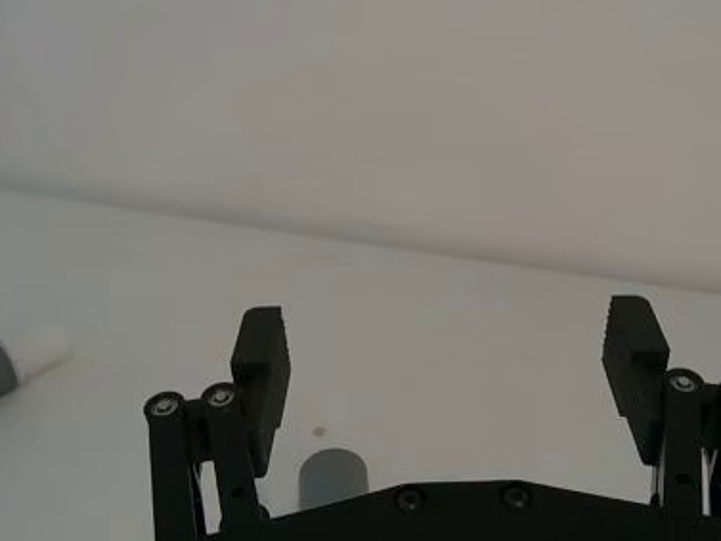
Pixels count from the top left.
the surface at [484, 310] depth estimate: 49.0 cm.
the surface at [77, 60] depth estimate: 58.0 cm.
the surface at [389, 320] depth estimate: 48.4 cm.
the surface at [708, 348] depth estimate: 43.8 cm.
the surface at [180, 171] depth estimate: 60.4 cm.
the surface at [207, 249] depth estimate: 55.6 cm.
